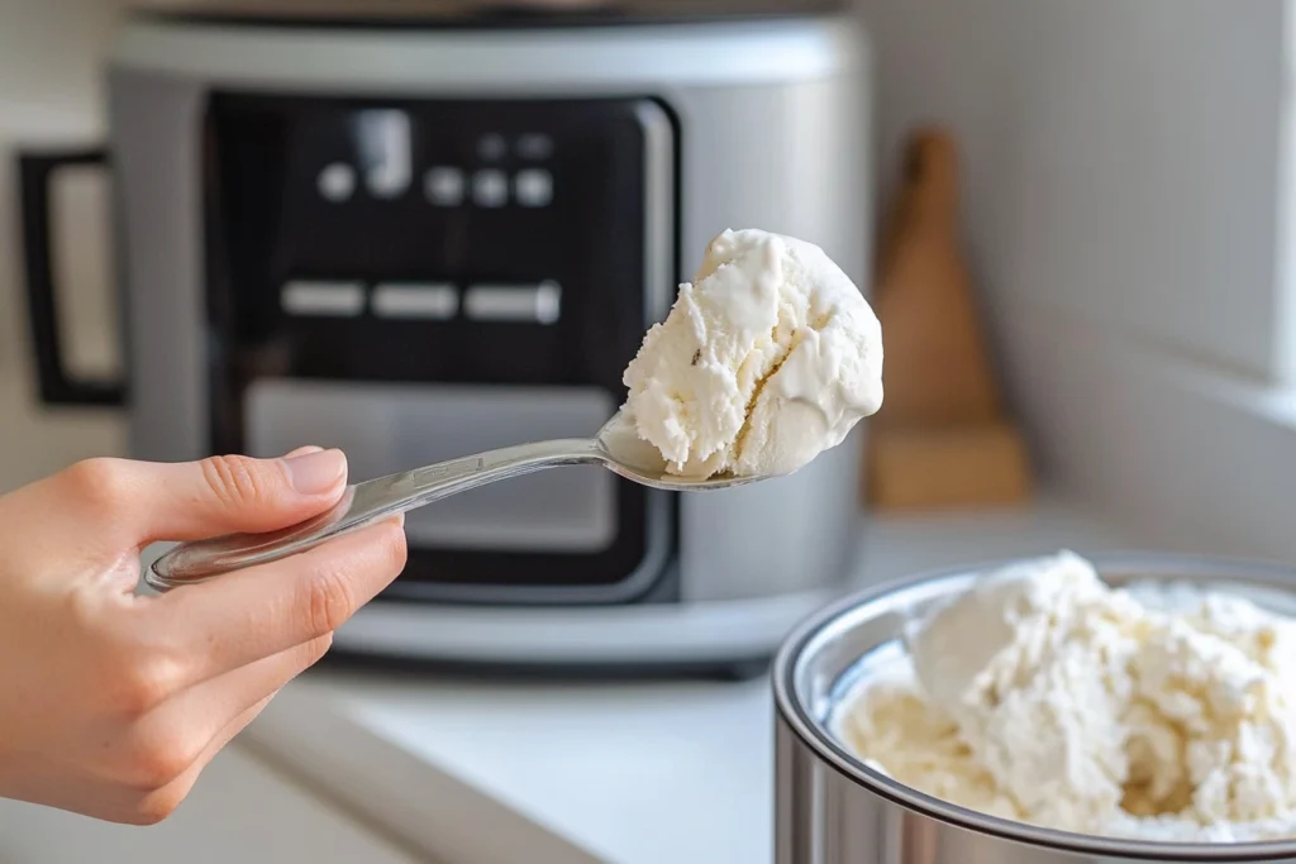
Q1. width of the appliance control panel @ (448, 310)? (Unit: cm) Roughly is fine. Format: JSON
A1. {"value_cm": 22}

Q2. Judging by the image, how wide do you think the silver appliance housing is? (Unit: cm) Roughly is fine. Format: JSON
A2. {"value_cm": 34}

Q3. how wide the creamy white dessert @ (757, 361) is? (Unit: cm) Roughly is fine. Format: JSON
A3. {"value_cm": 8}

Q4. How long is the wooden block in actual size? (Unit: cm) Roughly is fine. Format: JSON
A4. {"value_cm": 8}

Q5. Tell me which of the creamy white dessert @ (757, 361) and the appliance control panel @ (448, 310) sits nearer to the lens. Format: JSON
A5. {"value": "creamy white dessert"}

